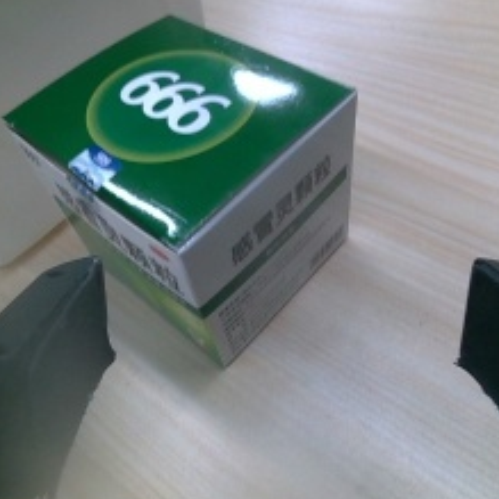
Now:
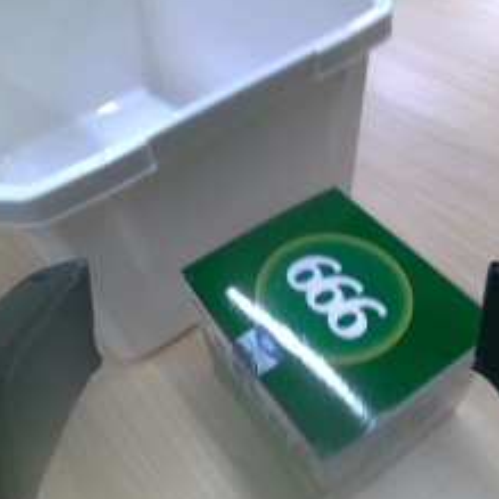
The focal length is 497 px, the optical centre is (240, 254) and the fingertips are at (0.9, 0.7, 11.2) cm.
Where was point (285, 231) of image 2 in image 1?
[115, 59]
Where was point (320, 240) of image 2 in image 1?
[153, 59]
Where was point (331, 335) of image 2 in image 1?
[171, 135]
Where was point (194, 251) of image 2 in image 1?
[16, 98]
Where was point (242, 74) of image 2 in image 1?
out of view
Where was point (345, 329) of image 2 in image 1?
[186, 126]
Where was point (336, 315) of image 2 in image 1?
[176, 117]
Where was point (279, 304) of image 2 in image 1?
[113, 122]
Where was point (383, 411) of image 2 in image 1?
[237, 189]
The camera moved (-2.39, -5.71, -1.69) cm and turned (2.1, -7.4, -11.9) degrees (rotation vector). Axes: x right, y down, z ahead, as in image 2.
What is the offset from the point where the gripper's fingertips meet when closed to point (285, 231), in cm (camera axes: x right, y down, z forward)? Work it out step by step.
Same point in image 1: (115, 59)
Lens distortion: small
Without the rotation = (115, 59) rotated by (-2.1, 7.4, 11.9) degrees = (222, 69)
Shift in y = 69 - 231 = -162 px
Pixels from centre = 69 - 254 = -185 px
Depth = (focal length * move down - pixels from centre * move ahead) / shift = (497 * (-5.71) - (-185) * (-1.69)) / (-162) = (-2837.87 - 312.65) / (-162) = -3150.52 / (-162) = 19.4 cm
Right of the camera = (x - centre x) * depth / focal length = (285 - 240) * 19.4 / 497 = 1.8 cm
Down from the camera = (y - centre y) * depth / focal length = (231 - 254) * 19.4 / 497 = -0.9 cm
From the fingertips = (right, down, depth) - fingertips = (1.8, -0.9, 19.4) - (0.9, 0.7, 11.2) = (0.9, -1.6, 8.2) cm
Would closing now pinch that exact spot? no
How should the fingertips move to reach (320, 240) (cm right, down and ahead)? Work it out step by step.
Same point in image 1: (153, 59)
Lens distortion: small
Without the rotation = (153, 59) rotated by (-2.1, 7.4, 11.9) degrees = (257, 74)
Shift in y = 74 - 240 = -166 px
Pixels from centre = 74 - 254 = -180 px
Depth = (focal length * move down - pixels from centre * move ahead) / shift = (497 * (-5.71) - (-180) * (-1.69)) / (-166) = (-2837.87 - 304.2) / (-166) = -3142.07 / (-166) = 18.9 cm
Right of the camera = (x - centre x) * depth / focal length = (320 - 240) * 18.9 / 497 = 3.0 cm
Down from the camera = (y - centre y) * depth / focal length = (240 - 254) * 18.9 / 497 = -0.5 cm
From the fingertips = (right, down, depth) - fingertips = (3.0, -0.5, 18.9) - (0.9, 0.7, 11.2) = (2.1, -1.2, 7.7) cm
Would closing now pinch that exact spot? no
